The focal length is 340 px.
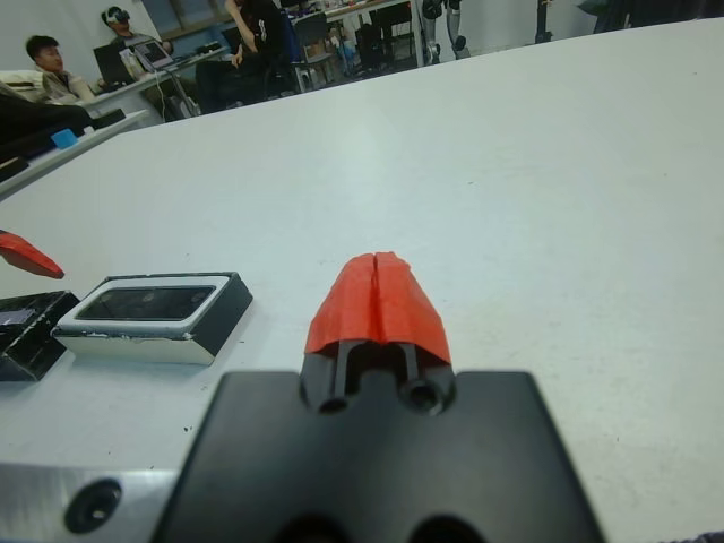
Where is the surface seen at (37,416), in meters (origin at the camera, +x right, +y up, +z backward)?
(-0.173, -0.064, -0.169)

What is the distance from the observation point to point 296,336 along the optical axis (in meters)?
0.17

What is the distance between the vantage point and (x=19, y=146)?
75.8cm

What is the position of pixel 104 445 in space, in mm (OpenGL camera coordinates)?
(-118, -67, -146)

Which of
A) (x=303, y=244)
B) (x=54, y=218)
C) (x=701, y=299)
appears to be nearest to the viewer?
(x=701, y=299)

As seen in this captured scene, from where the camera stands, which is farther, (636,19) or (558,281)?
(636,19)

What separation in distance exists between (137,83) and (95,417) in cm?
208.8

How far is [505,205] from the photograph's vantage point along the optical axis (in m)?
0.20

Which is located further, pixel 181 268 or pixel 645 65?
pixel 645 65

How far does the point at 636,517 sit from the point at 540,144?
0.24 meters

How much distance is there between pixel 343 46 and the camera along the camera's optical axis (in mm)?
2283

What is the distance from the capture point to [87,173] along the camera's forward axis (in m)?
0.52

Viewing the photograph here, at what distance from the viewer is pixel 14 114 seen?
74.6cm

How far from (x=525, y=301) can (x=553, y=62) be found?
37.3cm

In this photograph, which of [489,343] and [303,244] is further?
[303,244]

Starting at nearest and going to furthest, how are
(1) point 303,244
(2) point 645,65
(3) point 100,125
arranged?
1. (1) point 303,244
2. (2) point 645,65
3. (3) point 100,125

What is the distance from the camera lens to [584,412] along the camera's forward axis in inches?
4.29

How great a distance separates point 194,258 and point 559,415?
24.8 centimetres

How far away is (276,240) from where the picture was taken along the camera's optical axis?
0.24 metres

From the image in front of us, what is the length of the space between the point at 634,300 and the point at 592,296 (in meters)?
0.01

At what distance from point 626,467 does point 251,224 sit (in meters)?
0.26

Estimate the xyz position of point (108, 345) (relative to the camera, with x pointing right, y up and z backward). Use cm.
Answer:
(-14.1, -2.8, -17.8)

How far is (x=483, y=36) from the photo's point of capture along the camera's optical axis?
2.15 m
